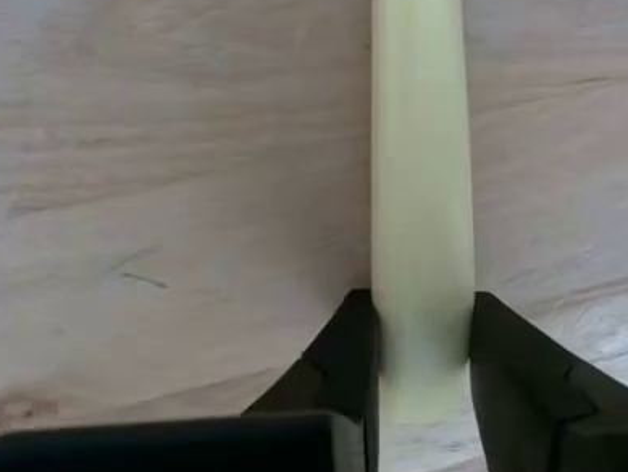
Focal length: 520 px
<question>The pale-handled knife @ (420, 117) is how far from the camera? Tell me briefly.</question>
<answer>The camera sees the pale-handled knife @ (420, 117) at a depth of 3.2 inches.</answer>
<question>What's the z-distance of pixel (102, 244) from the camera? Tell me briefly.</question>
<answer>The distance from the camera to pixel (102, 244) is 3.7 inches.</answer>
<question>How much distance separates the camera from pixel (209, 391)? Tell me briefly.</question>
<answer>From the viewpoint of this photo, pixel (209, 391) is 4.4 inches away.</answer>
<question>How far does the camera sit from pixel (427, 83)? Tell me briefly.</question>
<answer>Seen from the camera, pixel (427, 83) lies at a depth of 3.1 inches.</answer>
